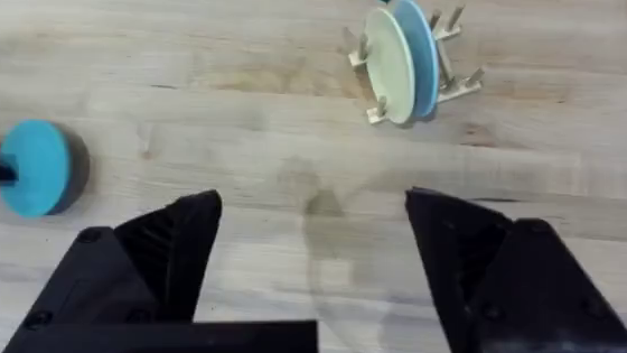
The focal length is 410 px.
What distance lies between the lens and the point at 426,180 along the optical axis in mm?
461

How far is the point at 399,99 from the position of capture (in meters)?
0.397

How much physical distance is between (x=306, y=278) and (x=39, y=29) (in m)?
0.453

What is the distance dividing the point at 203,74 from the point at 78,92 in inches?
6.21

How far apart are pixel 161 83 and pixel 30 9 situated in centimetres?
20.2

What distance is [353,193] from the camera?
0.467 metres

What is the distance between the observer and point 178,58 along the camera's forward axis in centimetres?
49.1

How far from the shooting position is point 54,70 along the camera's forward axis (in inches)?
19.81

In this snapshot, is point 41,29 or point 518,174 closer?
point 518,174

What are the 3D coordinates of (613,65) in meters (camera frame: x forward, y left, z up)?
(0.453, -0.332, 0.123)

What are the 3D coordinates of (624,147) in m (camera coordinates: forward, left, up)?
(0.447, -0.338, 0.032)

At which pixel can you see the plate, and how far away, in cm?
[34,166], 48.5 cm

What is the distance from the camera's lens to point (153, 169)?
486 millimetres

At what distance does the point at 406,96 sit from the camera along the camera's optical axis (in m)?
0.376

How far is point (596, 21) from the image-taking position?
0.457 metres

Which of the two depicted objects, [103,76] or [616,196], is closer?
[616,196]

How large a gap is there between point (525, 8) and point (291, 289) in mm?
416
